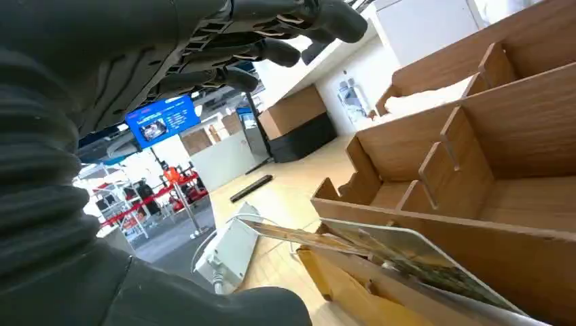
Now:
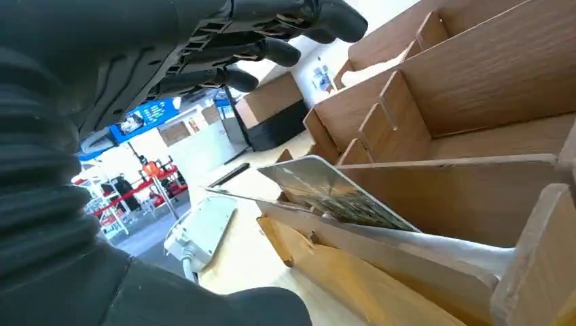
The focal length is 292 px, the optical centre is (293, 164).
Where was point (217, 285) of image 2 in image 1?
hidden
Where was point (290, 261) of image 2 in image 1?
[329, 295]
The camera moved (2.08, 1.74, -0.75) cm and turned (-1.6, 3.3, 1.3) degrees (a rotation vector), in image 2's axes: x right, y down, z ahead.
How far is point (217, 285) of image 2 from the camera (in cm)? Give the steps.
Match in image 1: hidden, so can't triangulate
Depth by eye ≈ 29.2 cm
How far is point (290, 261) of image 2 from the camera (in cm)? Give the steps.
Match in image 1: (329, 295)
Lens distortion: small
Without the rotation = (329, 295) rotated by (1.6, -3.3, -1.3) degrees = (315, 284)
Disparity in x = 315 − 290 = 25 px
Pixels from centre = 315 − 293 = 22 px
Depth = (focal length × move right − pixels from centre × move ahead) ÷ disparity = (292 × 2.08 − 22 × (-0.75)) ÷ 25 = (607.36 − (-16.5)) ÷ 25 = 623.86 ÷ 25 = 25.0 cm
